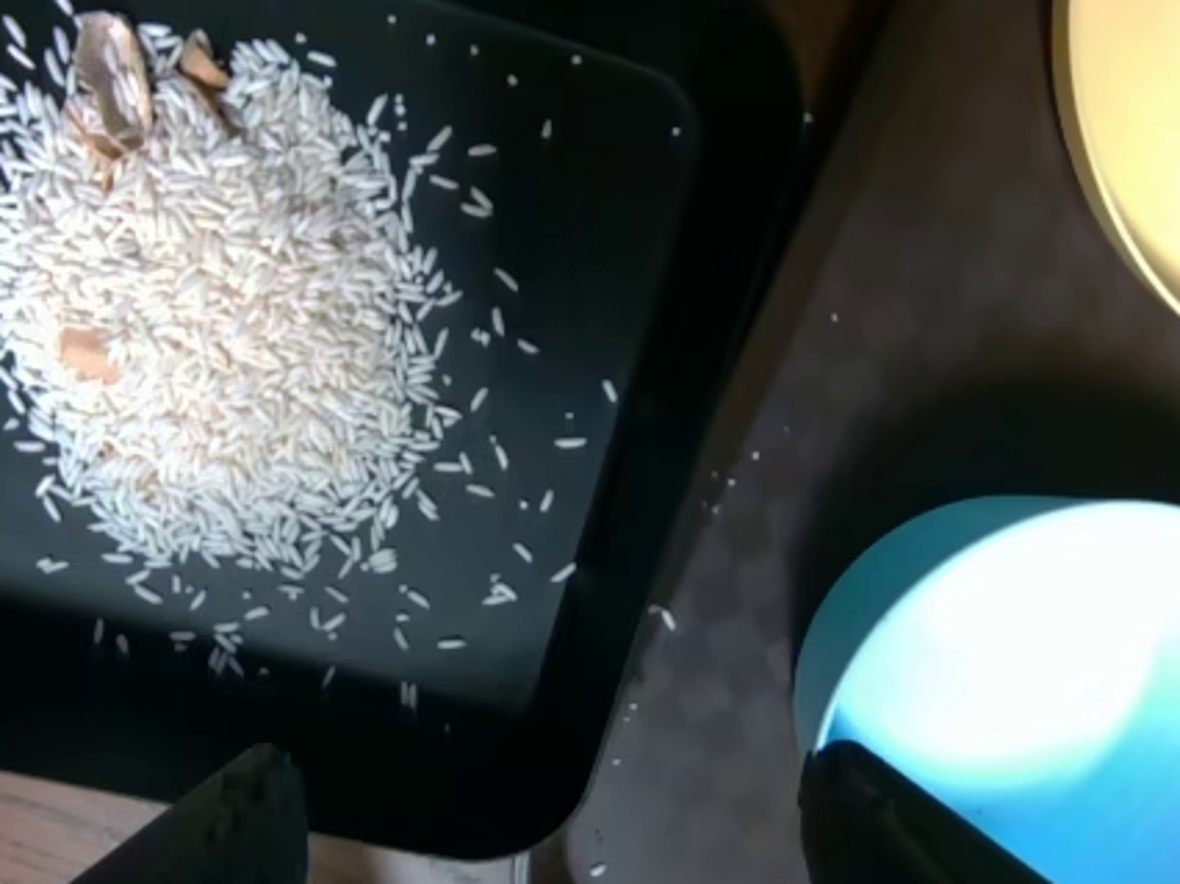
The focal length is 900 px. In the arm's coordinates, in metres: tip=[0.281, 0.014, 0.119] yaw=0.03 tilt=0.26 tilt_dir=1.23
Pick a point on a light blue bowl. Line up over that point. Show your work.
Light blue bowl: at (1067, 652)
Where the gripper would land: (495, 498)
Gap right in the image ≈ 0.153 m
Gap up in the image ≈ -0.044 m
Image right, in the arm's axes = (cos(yaw), sin(yaw)) = (cos(0.03), sin(0.03)) = (1.000, 0.030)
Image up, in the arm's axes = (-sin(yaw), cos(yaw)) = (-0.030, 1.000)
Move = gap right · image right + gap up · image up = 0.153 · (1.000, 0.030) + (-0.044) · (-0.030, 1.000) = (0.154, -0.039) m
New position = tip + move = (0.281, 0.014) + (0.154, -0.039) = (0.435, -0.025) m
Distance to move = √(0.154² + (-0.039)²) = 0.159 m
Lined up before moving (within 0.02 m)? 0.159 ≥ 0.02, so no
